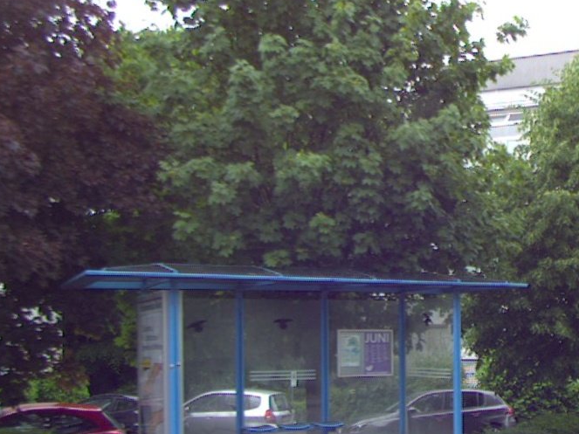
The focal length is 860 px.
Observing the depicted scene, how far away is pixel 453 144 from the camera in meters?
11.7

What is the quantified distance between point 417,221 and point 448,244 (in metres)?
1.38

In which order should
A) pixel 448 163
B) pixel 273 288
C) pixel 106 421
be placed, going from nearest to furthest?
pixel 448 163 < pixel 273 288 < pixel 106 421

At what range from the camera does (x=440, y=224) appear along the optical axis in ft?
37.2

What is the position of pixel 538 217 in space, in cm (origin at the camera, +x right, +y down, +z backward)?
(419, -1, -1418)

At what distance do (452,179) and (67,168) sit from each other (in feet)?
15.5

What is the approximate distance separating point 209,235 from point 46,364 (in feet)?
14.3

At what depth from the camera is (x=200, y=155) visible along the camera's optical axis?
1317 cm

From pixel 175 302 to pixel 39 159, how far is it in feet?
9.91

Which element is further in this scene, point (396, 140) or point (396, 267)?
point (396, 267)

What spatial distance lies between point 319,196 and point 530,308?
205 inches

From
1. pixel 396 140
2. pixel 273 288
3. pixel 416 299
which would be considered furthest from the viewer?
pixel 416 299

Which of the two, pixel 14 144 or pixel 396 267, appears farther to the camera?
pixel 396 267

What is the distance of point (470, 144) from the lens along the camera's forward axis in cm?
1150

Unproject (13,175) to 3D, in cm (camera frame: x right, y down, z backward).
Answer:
(-302, -41, -1015)

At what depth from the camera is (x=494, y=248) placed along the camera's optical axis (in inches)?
580

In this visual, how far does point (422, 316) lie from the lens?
12243mm

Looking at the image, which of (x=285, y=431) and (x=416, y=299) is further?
(x=416, y=299)

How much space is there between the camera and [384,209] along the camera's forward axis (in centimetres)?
1120

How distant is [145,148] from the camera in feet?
39.3

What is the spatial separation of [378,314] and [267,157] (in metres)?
3.08

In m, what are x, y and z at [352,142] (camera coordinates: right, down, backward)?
(0.82, -0.88, -10.97)

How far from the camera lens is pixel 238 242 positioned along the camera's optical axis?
433 inches
